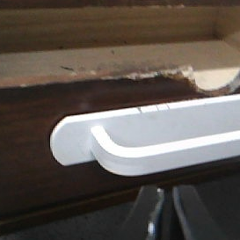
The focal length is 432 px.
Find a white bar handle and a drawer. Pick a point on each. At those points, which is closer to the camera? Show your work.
White bar handle: pixel (196, 131), depth ≈ 26.1 cm
Drawer: pixel (3, 156), depth ≈ 22.6 cm
Depths: 22.6 < 26.1
Answer: drawer
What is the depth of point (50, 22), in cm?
43.1
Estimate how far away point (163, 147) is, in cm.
23.3
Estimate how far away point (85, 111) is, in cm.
23.6
